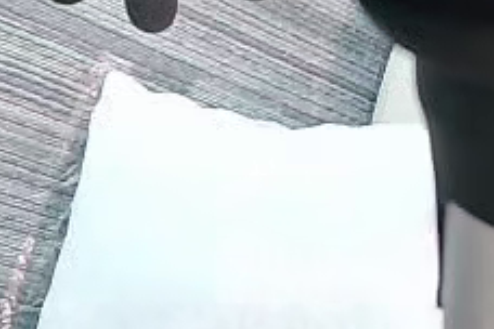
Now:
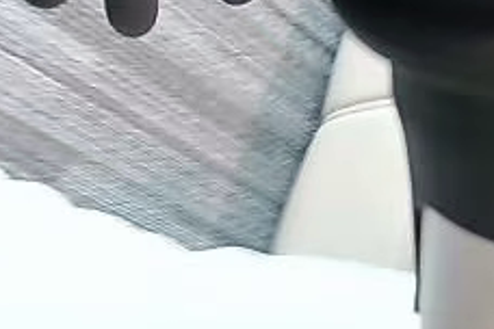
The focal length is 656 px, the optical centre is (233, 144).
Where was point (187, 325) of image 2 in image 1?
[307, 172]
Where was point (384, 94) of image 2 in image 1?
out of view
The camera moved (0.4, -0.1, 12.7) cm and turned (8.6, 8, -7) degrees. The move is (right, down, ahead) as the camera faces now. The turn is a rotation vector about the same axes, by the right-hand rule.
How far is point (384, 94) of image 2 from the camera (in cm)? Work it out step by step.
Same point in image 1: out of view, so can't triangulate
Estimated depth ≈ 55.3 cm
